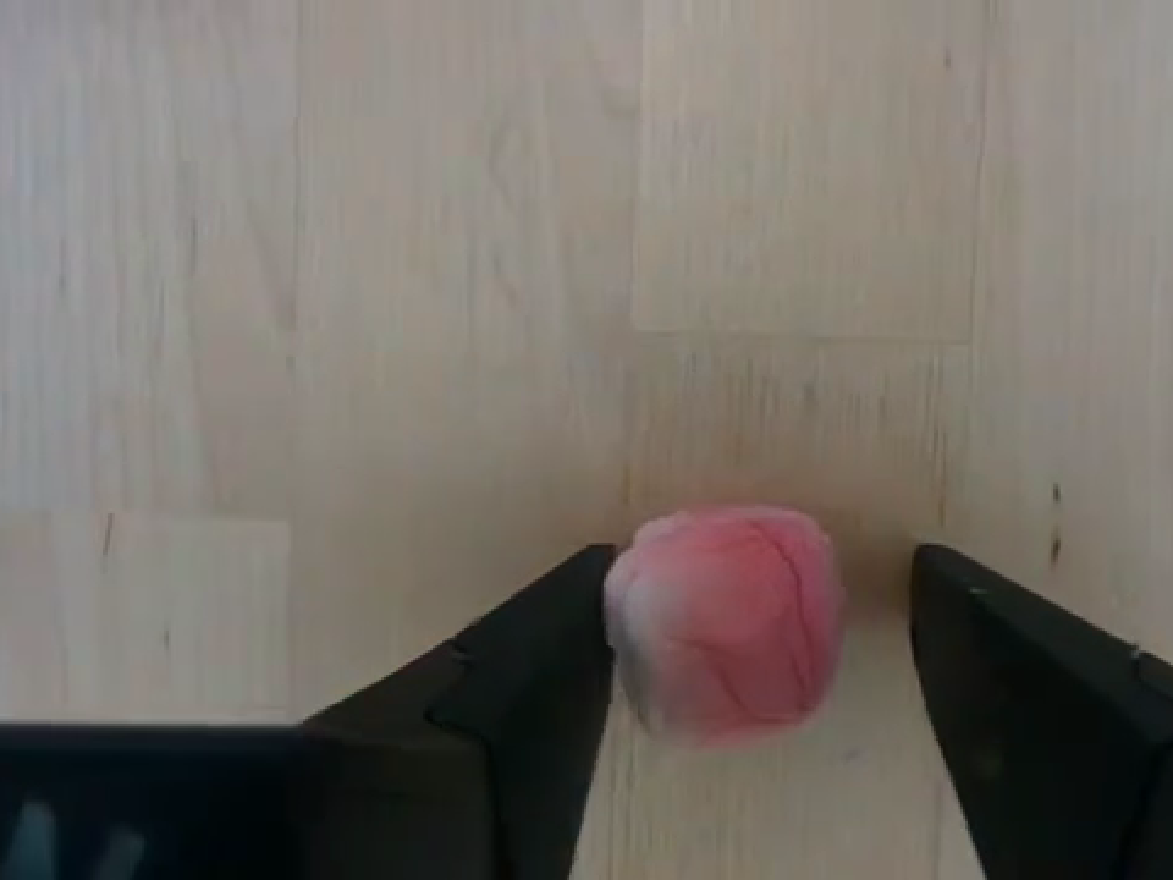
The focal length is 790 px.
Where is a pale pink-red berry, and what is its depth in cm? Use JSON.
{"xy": [724, 622], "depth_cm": 9.6}
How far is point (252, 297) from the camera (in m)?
0.112
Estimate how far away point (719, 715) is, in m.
0.096
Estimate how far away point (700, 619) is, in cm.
9.6
